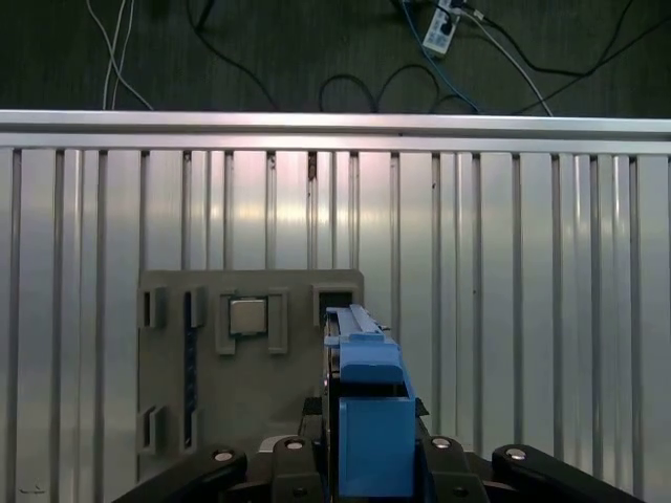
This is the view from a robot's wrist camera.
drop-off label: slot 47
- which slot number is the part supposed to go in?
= It goes in slot 47.
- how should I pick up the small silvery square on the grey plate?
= Grip it gently by its opposite edges and lift it straight up so it doesn't catch on the raised holders beside it.
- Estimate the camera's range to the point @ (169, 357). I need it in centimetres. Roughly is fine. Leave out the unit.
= 38
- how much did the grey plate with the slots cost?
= Can't tell its price from a photo.
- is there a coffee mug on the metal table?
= No, no mug there.
